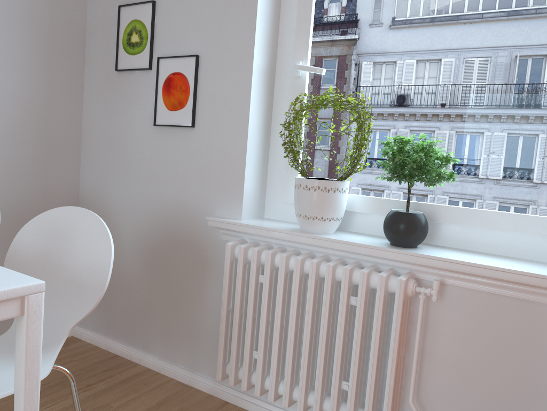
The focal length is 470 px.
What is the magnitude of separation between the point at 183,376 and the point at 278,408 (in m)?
0.51

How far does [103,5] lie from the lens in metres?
2.46

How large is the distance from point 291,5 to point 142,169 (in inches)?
41.1

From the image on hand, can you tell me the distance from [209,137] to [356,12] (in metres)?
0.81

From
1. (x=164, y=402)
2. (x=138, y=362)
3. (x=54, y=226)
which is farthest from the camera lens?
(x=138, y=362)

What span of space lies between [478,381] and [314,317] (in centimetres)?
57

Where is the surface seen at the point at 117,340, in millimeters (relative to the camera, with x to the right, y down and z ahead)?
(-748, 739, 2495)

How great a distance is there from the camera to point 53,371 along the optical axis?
2241mm

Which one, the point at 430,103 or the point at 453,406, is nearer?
the point at 453,406

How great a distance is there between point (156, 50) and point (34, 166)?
2.78 feet

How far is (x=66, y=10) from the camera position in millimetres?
2431

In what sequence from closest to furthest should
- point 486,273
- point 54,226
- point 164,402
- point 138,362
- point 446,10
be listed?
point 486,273 < point 54,226 < point 446,10 < point 164,402 < point 138,362

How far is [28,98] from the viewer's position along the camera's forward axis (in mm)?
2315

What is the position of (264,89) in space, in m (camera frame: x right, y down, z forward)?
(0.02, -0.48, 2.07)

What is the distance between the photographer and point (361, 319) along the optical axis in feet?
5.31

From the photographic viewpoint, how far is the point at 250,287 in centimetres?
186

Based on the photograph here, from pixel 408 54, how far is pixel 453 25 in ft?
0.59

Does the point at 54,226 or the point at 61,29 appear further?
the point at 61,29

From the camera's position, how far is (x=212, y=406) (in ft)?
6.68

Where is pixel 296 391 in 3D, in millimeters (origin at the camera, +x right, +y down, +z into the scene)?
(142, 731, 1814)

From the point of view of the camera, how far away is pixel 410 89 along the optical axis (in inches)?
70.9

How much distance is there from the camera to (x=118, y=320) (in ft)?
8.15

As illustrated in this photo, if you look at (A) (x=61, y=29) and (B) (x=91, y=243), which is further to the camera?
(A) (x=61, y=29)
